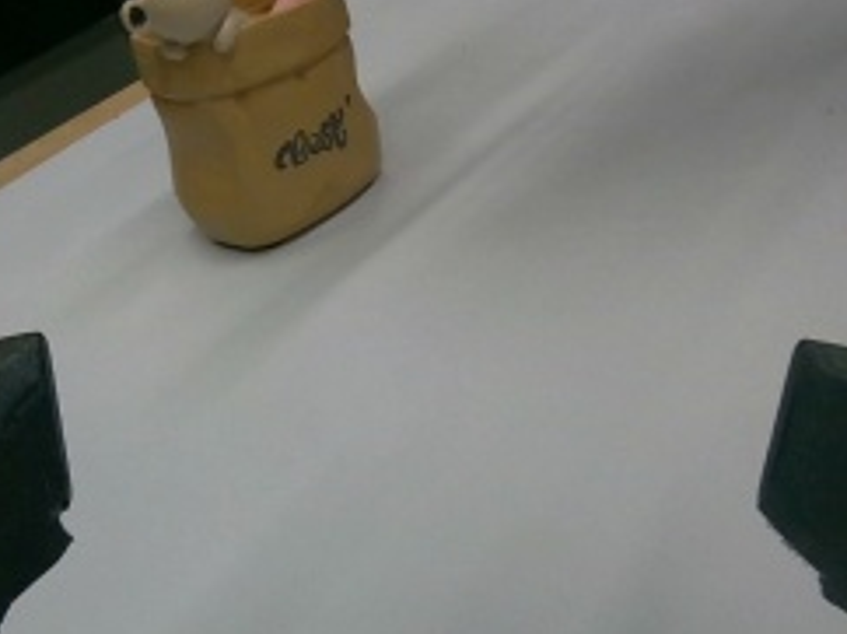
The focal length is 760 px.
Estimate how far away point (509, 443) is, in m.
0.196
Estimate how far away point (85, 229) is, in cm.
34.8
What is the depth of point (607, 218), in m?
0.258
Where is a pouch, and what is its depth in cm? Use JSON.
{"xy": [264, 110], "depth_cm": 25.9}
